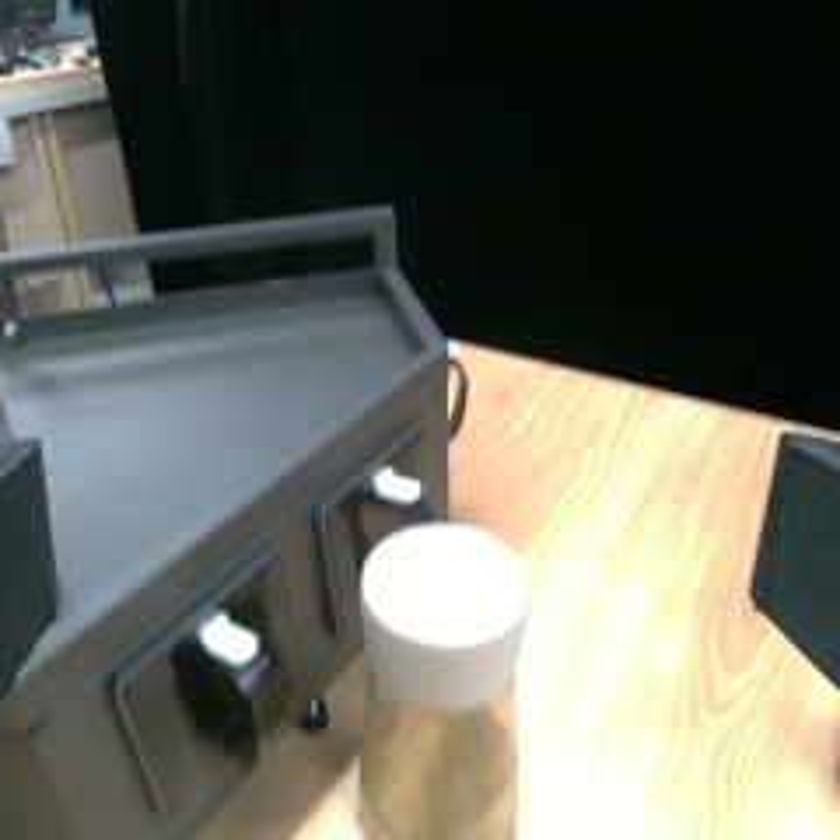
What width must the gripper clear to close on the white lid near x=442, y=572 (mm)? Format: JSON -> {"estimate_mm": 51}
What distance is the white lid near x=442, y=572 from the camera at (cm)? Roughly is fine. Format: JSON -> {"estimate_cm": 26}
